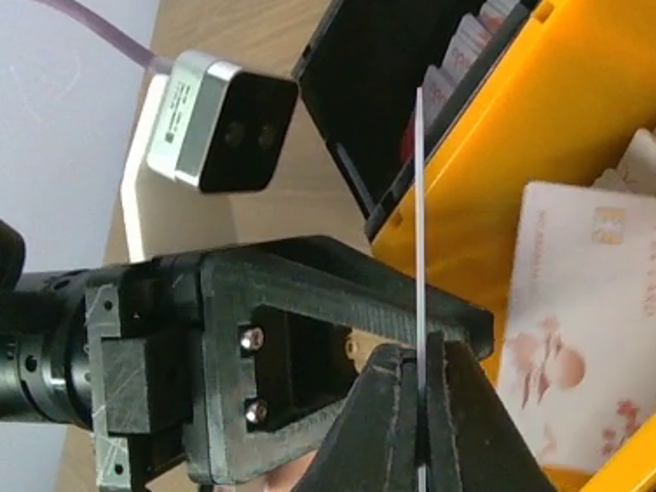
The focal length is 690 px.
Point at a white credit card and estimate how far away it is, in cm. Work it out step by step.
Position in the image: (604, 260)
Edges: (577, 470), (616, 192)
Span in the image = sqrt((616 - 577)^2 + (470 - 192)^2) = 281 px
Physical span: about 9.0 cm
Depth = focal length * physical span / span in the image = 690 * 9.0 / 281 = 22.1 cm
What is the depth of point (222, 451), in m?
0.191
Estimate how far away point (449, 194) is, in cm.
23.6
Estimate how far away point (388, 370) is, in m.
0.082
